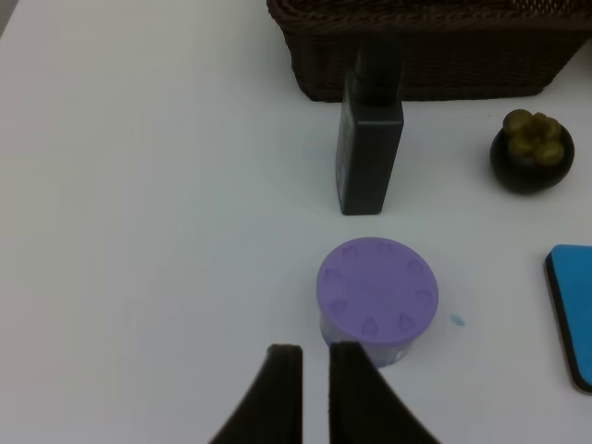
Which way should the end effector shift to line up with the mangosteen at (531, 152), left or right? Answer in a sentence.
I'd say right.
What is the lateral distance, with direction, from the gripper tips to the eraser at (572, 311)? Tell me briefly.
From here, 18.4 centimetres right.
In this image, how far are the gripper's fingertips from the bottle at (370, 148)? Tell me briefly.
approx 27.6 centimetres
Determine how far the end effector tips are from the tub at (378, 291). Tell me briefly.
23.0 centimetres.
